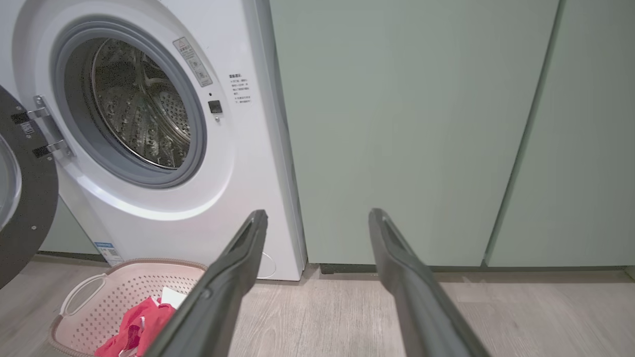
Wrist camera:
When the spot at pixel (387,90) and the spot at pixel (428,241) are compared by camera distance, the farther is the spot at pixel (428,241).
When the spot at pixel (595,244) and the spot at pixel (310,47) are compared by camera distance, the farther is the spot at pixel (595,244).
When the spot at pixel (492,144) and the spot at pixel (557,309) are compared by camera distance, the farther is the spot at pixel (557,309).
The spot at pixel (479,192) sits 49.5 centimetres from the camera.
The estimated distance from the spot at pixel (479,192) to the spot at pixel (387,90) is 27.7 centimetres.
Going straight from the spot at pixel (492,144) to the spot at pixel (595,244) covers 36.7 centimetres.
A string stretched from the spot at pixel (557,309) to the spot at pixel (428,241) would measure 35.2 centimetres.
